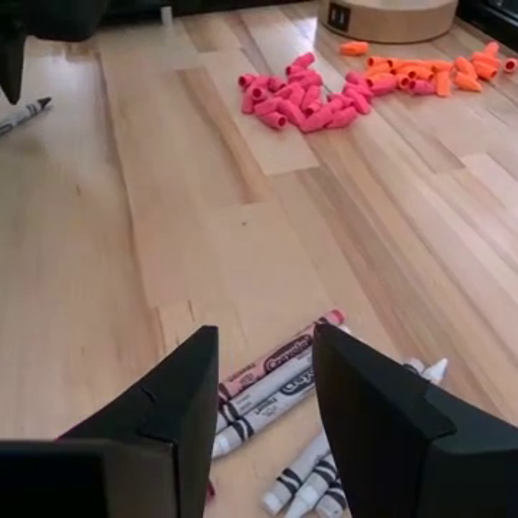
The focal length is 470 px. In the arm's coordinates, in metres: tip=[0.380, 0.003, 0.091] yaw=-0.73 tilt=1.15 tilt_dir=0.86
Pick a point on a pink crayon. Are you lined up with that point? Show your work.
Pink crayon: pixel (295, 346)
Spot straight below the gripper: (261, 494)
Error right in the image ≈ 0.018 m
Error up in the image ≈ 0.065 m
Image right, in the arm's axes = (cos(yaw), sin(yaw)) = (cos(-0.73), sin(-0.73)) = (0.745, -0.667)
Image up, in the arm's axes = (-sin(yaw), cos(yaw)) = (0.667, 0.745)
Move = error right × image right + error up × image up = 0.018 × (0.745, -0.667) + 0.065 × (0.667, 0.745) = (0.057, 0.036) m
Goal = tip + move = (0.380, 0.003) + (0.057, 0.036) = (0.437, 0.039) m
Length of the move = √(0.057² + 0.036²) = 0.067 m
Lined up (within 0.02 m)? 0.067 ≥ 0.02, so no
